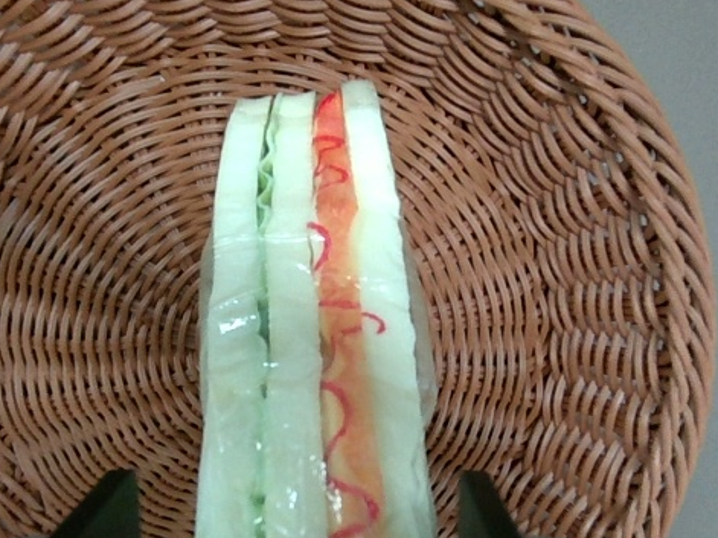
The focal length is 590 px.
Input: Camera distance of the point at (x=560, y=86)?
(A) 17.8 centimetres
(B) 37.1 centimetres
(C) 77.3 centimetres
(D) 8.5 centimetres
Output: A
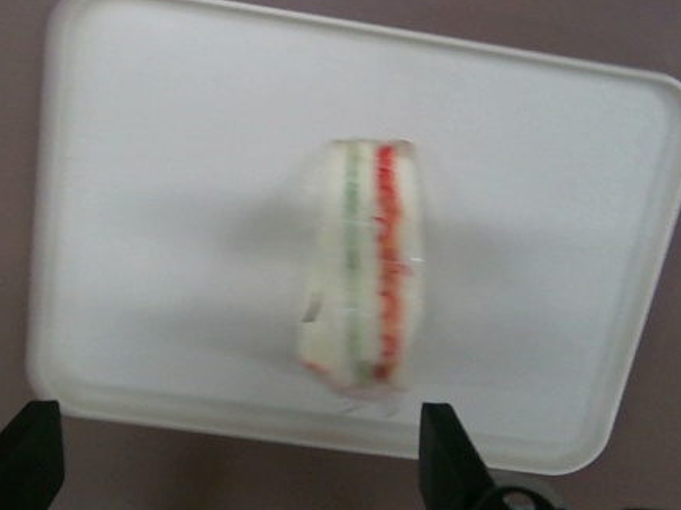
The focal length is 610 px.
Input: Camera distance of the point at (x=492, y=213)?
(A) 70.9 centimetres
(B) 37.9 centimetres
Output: B
